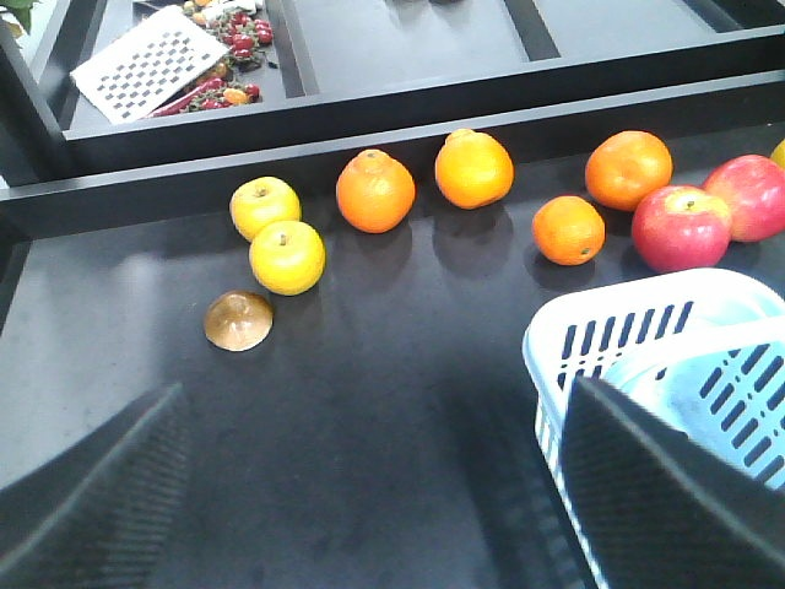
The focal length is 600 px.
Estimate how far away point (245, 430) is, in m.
0.570
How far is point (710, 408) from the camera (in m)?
0.530
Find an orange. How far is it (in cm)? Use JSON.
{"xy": [475, 171], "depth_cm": 68.8}
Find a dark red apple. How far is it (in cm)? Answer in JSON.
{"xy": [680, 221], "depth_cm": 60.7}
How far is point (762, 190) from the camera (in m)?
0.622
